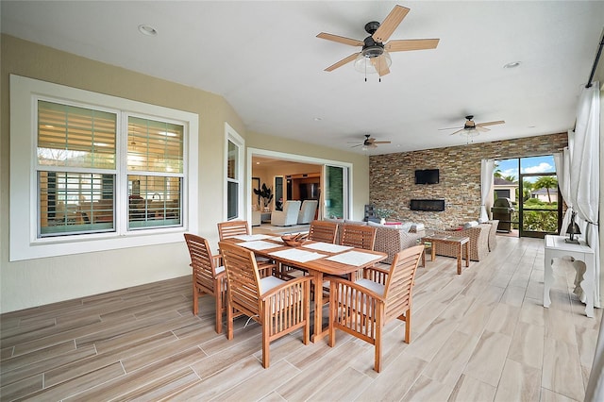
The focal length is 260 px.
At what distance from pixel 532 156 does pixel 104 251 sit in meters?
9.58

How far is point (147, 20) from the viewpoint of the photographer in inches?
92.7

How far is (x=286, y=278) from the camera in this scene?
3.35 metres

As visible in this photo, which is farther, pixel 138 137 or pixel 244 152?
pixel 244 152

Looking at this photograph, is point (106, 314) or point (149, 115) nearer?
point (106, 314)

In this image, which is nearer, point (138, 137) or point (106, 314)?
point (106, 314)

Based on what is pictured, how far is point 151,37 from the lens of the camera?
262cm

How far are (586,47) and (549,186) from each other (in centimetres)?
620

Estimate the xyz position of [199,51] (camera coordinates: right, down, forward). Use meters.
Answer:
(-1.12, -1.64, 2.86)

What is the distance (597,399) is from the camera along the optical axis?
611 millimetres

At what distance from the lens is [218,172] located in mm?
4156

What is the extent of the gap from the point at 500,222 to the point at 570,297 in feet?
18.4

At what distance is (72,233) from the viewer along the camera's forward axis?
3076 mm

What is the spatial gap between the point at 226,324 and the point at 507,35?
12.9 ft

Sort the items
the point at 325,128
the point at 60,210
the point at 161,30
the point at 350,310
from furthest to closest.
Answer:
the point at 325,128, the point at 60,210, the point at 161,30, the point at 350,310

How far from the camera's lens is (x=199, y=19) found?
7.64 feet

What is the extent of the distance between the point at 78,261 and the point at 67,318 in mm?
675

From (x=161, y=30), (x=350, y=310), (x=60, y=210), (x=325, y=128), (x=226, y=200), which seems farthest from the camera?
(x=325, y=128)

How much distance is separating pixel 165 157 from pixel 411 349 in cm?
377

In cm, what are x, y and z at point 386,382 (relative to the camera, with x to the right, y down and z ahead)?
(58, 125, 179)

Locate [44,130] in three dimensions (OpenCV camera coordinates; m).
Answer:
(-2.85, -0.78, 2.89)

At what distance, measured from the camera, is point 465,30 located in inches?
96.3

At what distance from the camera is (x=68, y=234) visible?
120 inches
